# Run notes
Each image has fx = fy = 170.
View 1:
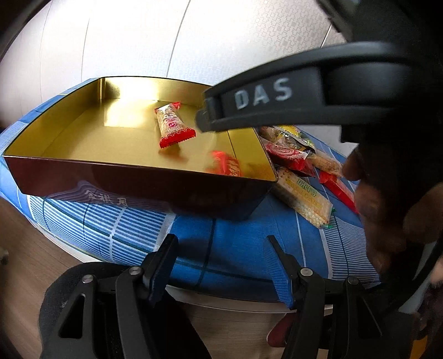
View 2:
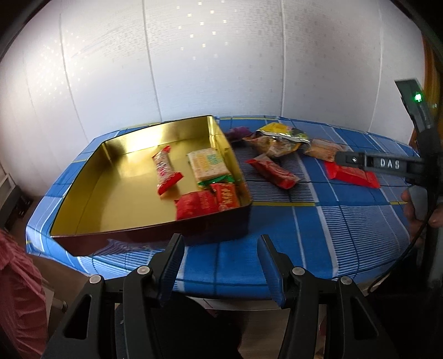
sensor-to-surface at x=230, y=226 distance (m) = 0.167
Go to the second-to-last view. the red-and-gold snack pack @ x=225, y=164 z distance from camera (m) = 0.170
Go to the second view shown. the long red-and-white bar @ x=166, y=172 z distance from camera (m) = 0.240
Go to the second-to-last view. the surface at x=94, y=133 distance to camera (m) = 0.179
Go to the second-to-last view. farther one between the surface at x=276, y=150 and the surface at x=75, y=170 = surface at x=276, y=150
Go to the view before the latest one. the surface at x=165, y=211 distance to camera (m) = 0.133
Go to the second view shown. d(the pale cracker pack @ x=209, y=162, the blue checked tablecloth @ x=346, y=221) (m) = 0.222
